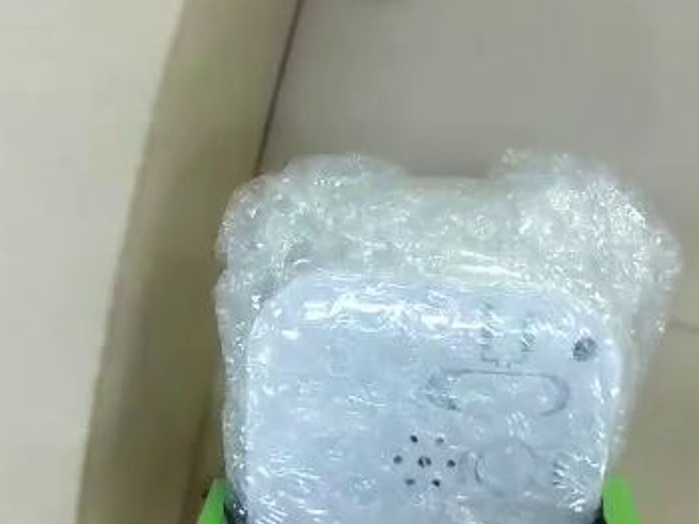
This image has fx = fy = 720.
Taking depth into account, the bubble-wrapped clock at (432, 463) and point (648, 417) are 14 centimetres apart.
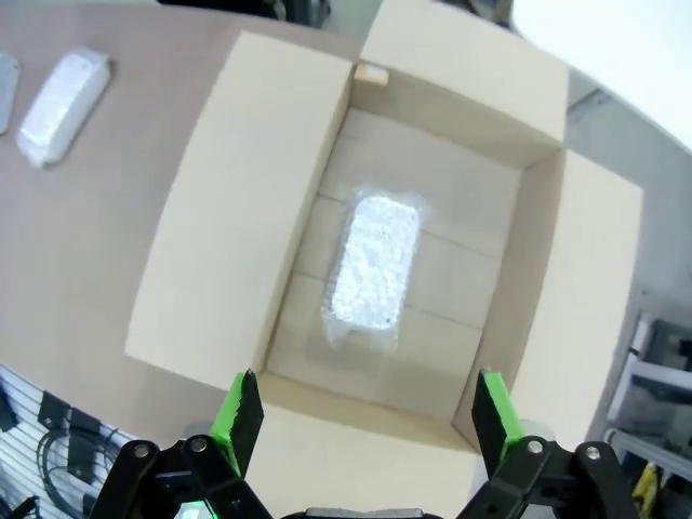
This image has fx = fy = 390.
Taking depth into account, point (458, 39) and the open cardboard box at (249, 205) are 29 centimetres apart.
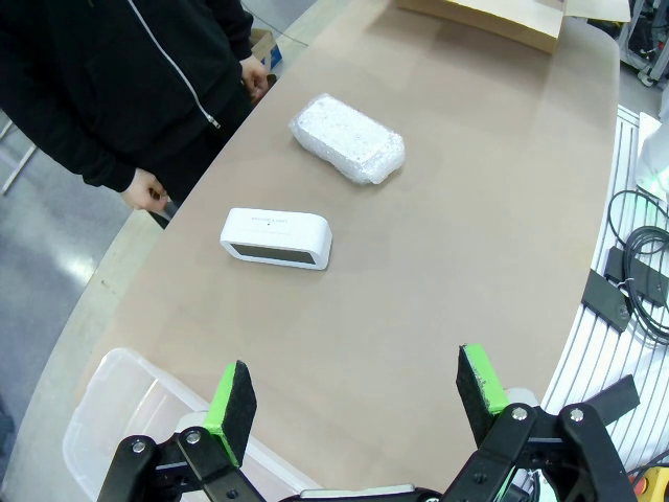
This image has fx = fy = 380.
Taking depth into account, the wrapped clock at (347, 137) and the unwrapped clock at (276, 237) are 18 centimetres apart.
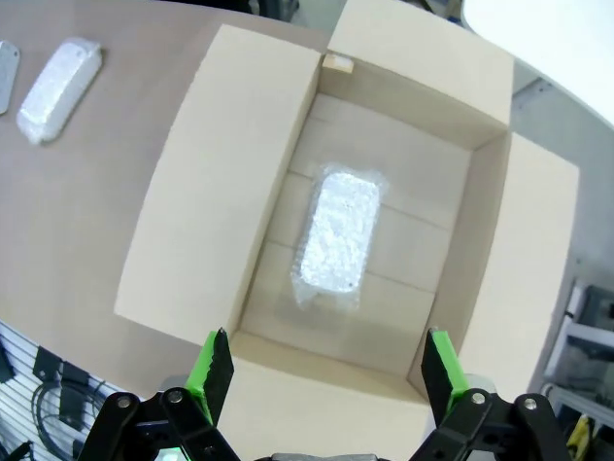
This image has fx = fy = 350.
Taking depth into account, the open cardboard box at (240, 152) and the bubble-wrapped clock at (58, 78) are 34 centimetres apart.
